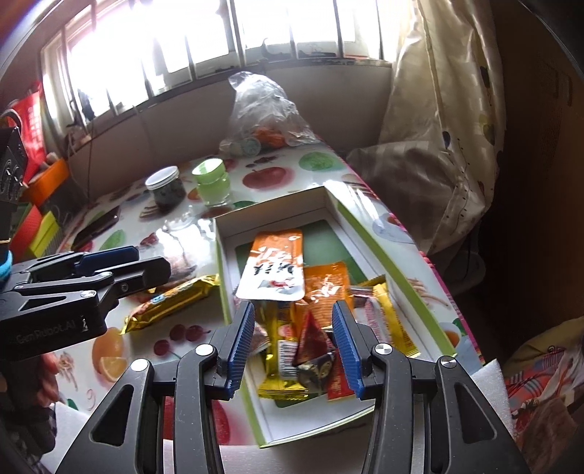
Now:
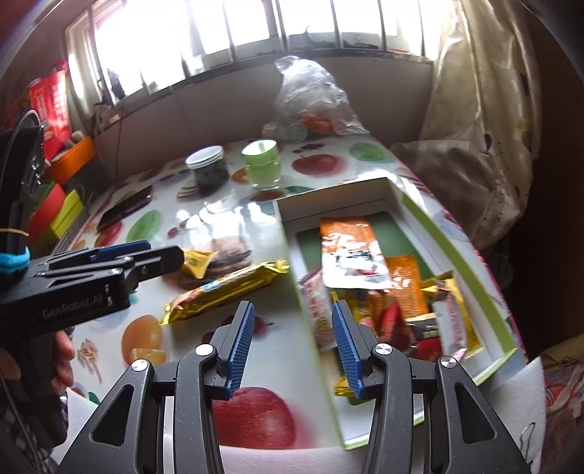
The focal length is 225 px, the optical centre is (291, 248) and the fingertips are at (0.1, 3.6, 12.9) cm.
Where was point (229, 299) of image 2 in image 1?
[174, 310]
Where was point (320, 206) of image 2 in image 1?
[259, 219]
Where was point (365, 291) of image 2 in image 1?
[281, 301]
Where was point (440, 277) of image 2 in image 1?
[370, 282]
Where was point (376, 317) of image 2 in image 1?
[299, 324]
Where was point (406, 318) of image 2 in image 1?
[326, 325]
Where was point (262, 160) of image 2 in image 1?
[210, 179]
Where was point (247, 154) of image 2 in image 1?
[196, 174]
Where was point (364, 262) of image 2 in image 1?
[280, 274]
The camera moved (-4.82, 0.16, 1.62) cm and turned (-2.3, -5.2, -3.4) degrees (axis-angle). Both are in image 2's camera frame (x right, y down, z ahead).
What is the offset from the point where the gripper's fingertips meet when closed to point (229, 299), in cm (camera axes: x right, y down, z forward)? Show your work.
In image 1: (174, 310)
Lens distortion: too large to triangulate
Depth ≈ 20.4 cm
Right of the camera ≈ -5.9 cm
Down from the camera ≈ 4.9 cm
From the fingertips = (right, down, depth) - fingertips = (-5.9, 4.9, 20.4) - (0.1, 3.6, 12.9) = (-6.0, 1.3, 7.5) cm
Between the fingers? no
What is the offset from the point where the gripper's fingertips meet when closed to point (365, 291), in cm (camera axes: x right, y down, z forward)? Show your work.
In image 1: (281, 301)
Lens distortion: small
Without the rotation = (281, 301) rotated by (2.3, 5.2, 3.4) degrees = (299, 291)
Shift in x = 299 - 365 = -66 px
Pixels from centre = 299 - 291 = 8 px
Depth = (focal length · move right - pixels from centre · move ahead) / shift = (225 · (-4.82) - 8 · 1.62) / (-66) = (-1084.5 - 12.96) / (-66) = -1097.46 / (-66) = 16.6 cm
Right of the camera ≈ 5.7 cm
Down from the camera ≈ 3.3 cm
From the fingertips = (right, down, depth) - fingertips = (5.7, 3.3, 16.6) - (0.1, 3.6, 12.9) = (5.6, -0.3, 3.7) cm
Between the fingers? no
